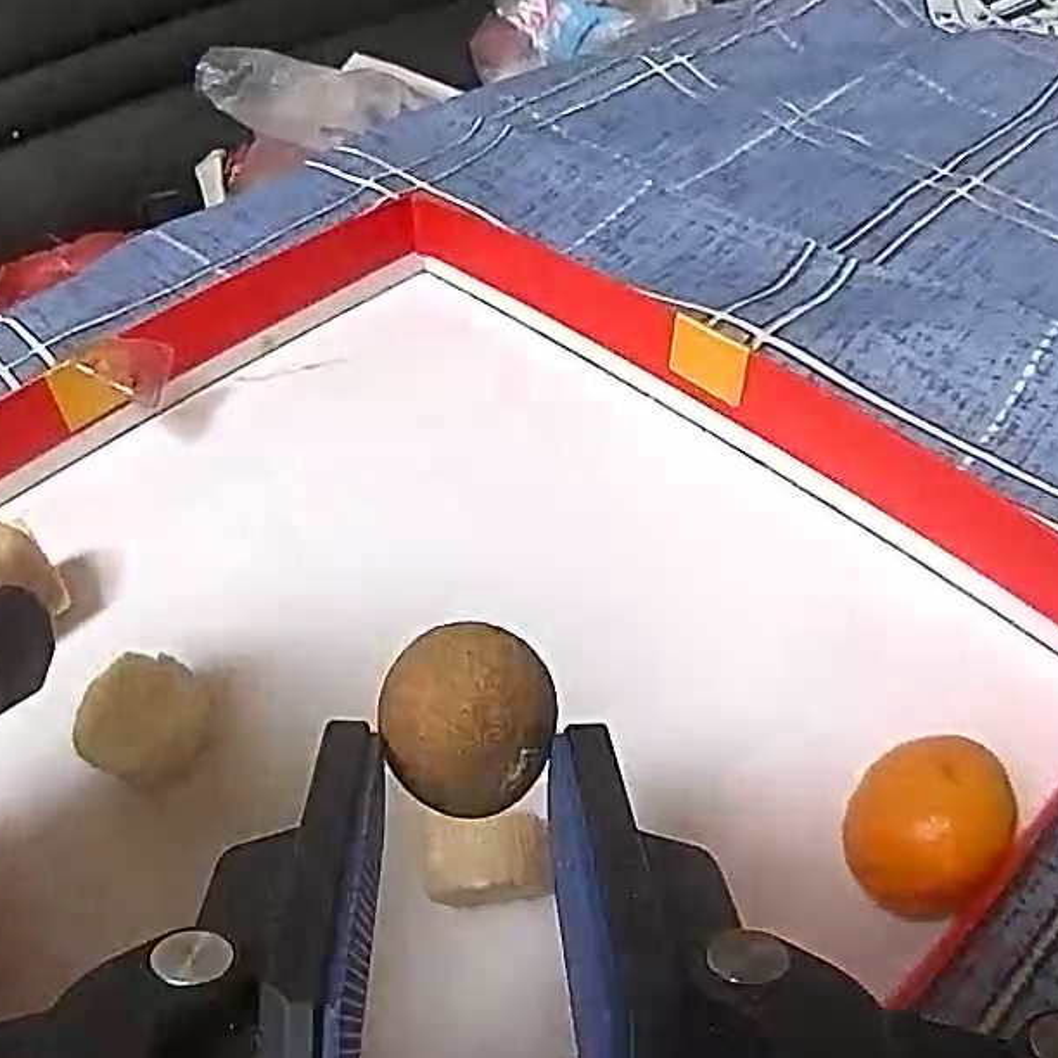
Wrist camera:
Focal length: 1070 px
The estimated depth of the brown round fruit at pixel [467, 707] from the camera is 115 mm.
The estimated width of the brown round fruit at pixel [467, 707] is 20 mm.
